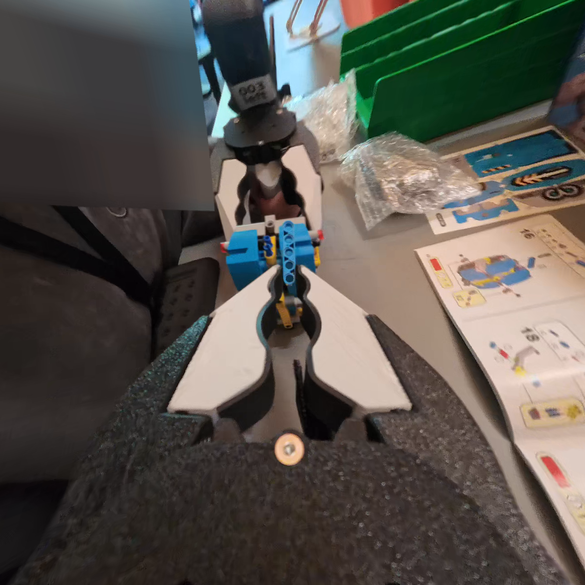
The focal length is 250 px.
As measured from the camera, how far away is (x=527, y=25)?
25.6cm

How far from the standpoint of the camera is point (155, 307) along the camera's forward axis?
331 millimetres

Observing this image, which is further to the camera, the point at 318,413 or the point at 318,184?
the point at 318,184

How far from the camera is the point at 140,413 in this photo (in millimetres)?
62

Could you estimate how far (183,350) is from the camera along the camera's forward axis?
8.0 centimetres

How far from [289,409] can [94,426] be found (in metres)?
0.179

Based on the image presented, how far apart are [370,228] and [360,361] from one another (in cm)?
24.5

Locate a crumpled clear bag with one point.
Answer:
(398,174)

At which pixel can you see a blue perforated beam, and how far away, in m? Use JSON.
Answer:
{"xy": [288, 256], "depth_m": 0.146}

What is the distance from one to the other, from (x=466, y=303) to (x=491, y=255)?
0.062 meters

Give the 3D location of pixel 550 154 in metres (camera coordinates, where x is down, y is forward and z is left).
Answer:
(-0.159, 0.282, -0.296)

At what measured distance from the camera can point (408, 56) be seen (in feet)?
1.378

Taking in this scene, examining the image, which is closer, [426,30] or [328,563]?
[328,563]

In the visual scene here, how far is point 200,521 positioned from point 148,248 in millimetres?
359

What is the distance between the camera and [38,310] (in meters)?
0.202

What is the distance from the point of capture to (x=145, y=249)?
33.1 centimetres

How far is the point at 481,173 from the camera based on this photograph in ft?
0.983

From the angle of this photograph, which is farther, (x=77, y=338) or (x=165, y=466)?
(x=77, y=338)

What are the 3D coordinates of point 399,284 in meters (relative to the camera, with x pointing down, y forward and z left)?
(-0.009, 0.259, -0.113)
